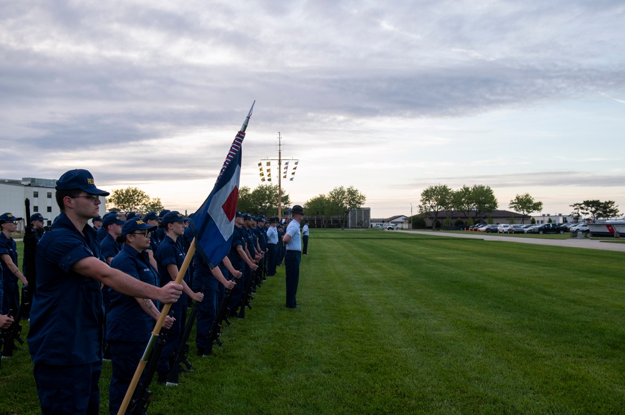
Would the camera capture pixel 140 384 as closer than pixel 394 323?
Yes

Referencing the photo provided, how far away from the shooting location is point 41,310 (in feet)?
11.0

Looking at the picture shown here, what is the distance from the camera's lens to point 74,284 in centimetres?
338

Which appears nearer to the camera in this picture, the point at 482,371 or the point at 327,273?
the point at 482,371

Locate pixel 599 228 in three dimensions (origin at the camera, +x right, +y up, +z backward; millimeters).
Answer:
(36327, -2609, -60250)

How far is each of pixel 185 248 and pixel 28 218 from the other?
6035mm

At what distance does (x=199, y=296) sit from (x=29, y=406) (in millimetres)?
2318

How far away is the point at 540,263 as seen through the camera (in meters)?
23.6

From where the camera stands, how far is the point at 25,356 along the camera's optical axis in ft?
25.6

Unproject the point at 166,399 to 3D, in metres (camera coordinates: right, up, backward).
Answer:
(-1.78, -2.35, -5.82)

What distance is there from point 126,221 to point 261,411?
2.65 m

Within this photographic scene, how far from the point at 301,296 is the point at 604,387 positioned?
27.7ft

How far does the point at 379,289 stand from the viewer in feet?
49.2

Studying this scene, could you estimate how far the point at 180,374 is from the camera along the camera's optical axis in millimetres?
6746

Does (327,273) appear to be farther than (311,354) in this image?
Yes

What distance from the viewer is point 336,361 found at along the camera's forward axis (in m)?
7.29

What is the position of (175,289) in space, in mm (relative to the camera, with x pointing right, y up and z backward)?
(-961, -576, -3354)

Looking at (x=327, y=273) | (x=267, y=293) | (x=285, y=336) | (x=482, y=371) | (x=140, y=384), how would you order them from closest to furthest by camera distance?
(x=140, y=384) → (x=482, y=371) → (x=285, y=336) → (x=267, y=293) → (x=327, y=273)

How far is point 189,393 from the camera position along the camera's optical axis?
607 cm

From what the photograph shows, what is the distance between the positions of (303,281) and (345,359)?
9306 mm

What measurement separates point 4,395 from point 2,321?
2.04m

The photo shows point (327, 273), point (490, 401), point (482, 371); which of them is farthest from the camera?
point (327, 273)

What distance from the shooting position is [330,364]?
23.6 ft
